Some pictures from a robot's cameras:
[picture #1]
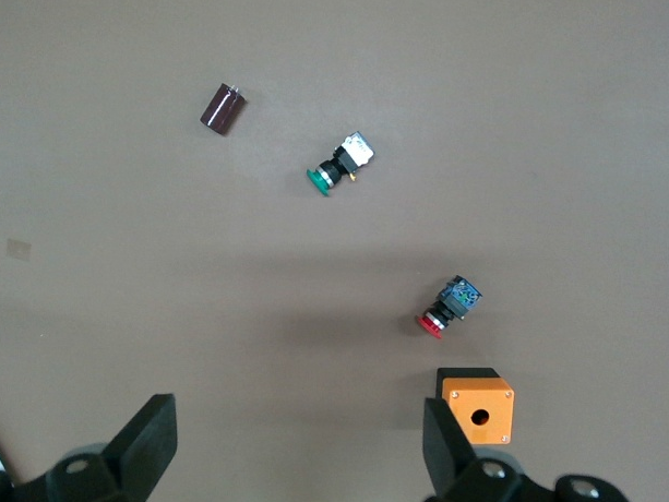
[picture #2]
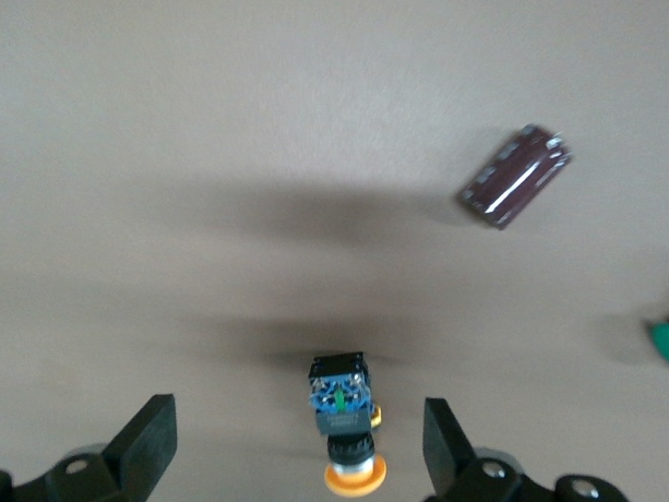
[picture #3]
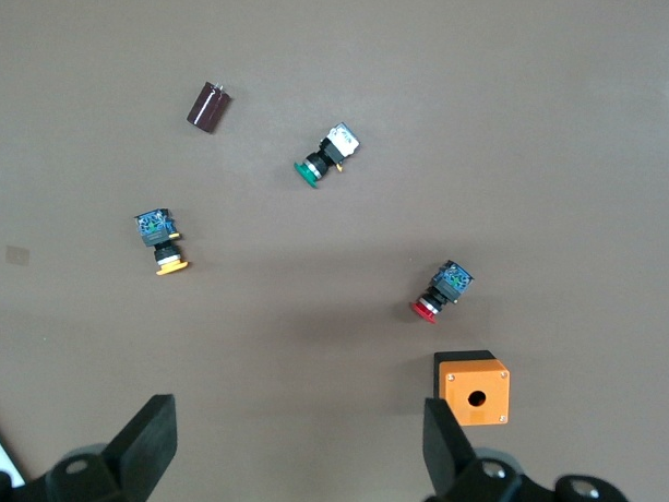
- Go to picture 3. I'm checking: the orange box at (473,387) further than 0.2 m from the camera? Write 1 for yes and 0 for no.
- 1
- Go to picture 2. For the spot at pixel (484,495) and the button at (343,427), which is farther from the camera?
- The button at (343,427).
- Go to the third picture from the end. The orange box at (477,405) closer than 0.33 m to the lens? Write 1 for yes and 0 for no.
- 0
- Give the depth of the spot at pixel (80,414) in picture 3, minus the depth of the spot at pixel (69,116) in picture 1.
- 0.077 m.
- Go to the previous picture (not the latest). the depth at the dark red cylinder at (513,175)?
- 0.217 m.
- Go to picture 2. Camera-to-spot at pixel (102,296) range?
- 0.271 m.
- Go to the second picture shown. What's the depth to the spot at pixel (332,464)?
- 0.257 m.
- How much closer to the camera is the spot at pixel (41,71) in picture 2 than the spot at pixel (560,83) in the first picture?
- 0.256 m.
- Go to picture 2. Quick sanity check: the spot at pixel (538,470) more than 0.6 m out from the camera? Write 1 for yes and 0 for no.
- 0
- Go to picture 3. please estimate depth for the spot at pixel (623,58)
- 0.503 m.
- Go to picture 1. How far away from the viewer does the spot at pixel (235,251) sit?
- 0.533 m.
